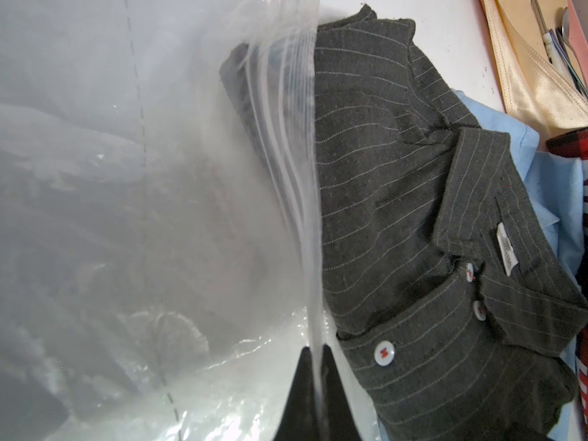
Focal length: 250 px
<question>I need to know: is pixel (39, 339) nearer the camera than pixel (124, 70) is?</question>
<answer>yes</answer>
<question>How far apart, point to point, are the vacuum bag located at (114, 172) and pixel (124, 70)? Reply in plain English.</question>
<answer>In the real scene, the vacuum bag located at (114, 172) and pixel (124, 70) are separated by 5 cm, point to point.</answer>
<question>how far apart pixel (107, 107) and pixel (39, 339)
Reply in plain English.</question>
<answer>Pixel (107, 107) and pixel (39, 339) sit about 10 cm from each other.</answer>
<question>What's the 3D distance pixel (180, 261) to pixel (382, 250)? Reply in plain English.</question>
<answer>Measured point to point, pixel (180, 261) and pixel (382, 250) are 11 cm apart.</answer>
